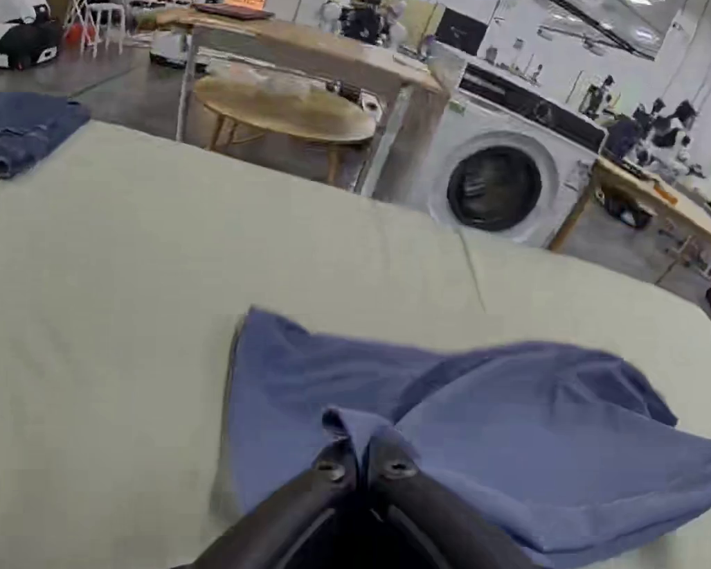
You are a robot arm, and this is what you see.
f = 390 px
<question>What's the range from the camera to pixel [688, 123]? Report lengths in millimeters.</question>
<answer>3025 mm</answer>
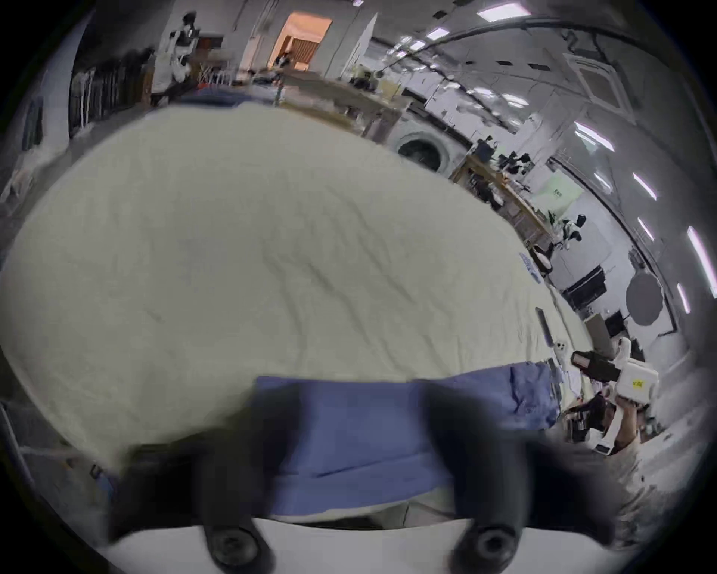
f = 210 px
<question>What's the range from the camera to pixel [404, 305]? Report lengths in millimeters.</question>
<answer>336 mm</answer>
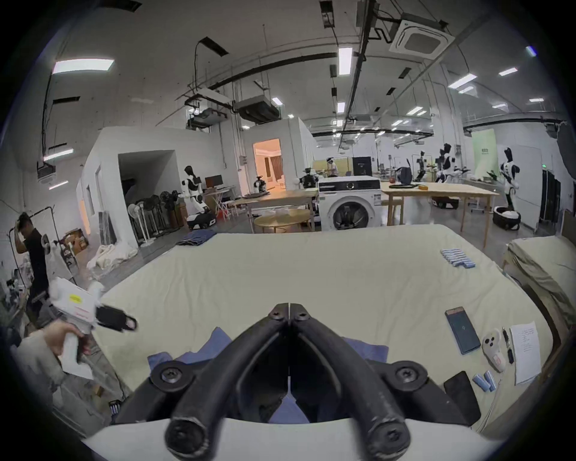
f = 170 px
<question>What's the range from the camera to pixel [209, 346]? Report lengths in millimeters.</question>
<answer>382 mm</answer>
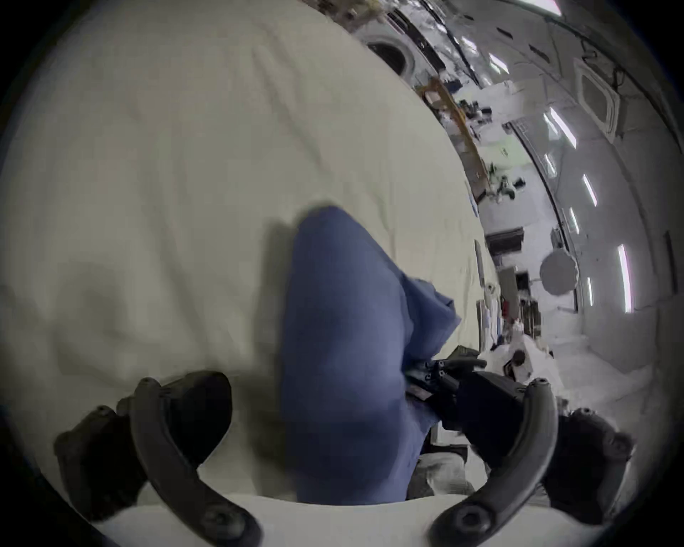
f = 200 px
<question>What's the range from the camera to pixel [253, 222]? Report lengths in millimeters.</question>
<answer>93 mm</answer>
